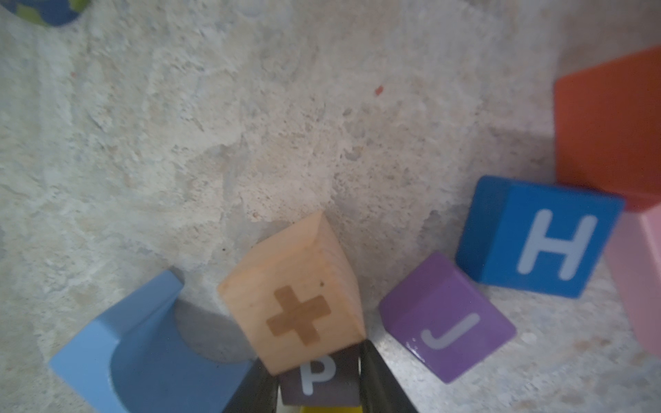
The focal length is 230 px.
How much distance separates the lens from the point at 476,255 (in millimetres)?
71

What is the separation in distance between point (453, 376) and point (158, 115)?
0.422 feet

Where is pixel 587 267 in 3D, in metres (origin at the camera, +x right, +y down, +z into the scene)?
(0.074, 0.013, 0.064)

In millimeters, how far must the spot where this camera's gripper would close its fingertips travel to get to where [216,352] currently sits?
46

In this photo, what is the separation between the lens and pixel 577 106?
61 mm

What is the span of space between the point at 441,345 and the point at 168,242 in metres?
0.104

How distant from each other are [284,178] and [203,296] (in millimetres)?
57

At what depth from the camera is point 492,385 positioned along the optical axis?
0.093 metres

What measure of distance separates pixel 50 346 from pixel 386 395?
0.154 m

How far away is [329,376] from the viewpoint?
7.6 centimetres

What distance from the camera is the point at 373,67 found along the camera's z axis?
69mm

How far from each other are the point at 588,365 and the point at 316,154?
0.411ft

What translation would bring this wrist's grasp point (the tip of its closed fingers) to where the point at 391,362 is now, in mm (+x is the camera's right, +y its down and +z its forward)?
(29, 5, -1)

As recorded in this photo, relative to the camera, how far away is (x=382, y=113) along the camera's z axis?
72 mm

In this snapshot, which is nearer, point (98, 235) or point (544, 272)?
point (544, 272)

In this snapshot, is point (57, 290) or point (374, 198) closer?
point (374, 198)

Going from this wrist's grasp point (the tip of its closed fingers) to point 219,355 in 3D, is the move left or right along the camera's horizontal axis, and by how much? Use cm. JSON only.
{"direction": "left", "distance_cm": 4.4}

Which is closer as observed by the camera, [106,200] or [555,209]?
[555,209]

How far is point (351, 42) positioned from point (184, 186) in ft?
0.234

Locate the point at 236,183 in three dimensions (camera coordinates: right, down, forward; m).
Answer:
(-0.030, -0.011, 0.082)

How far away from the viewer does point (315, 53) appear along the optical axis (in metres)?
0.070

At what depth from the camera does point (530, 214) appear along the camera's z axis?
6.2 cm

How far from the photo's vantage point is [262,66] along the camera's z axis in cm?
7.2

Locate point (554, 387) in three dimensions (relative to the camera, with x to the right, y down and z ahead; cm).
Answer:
(9.2, 6.2, 9.0)
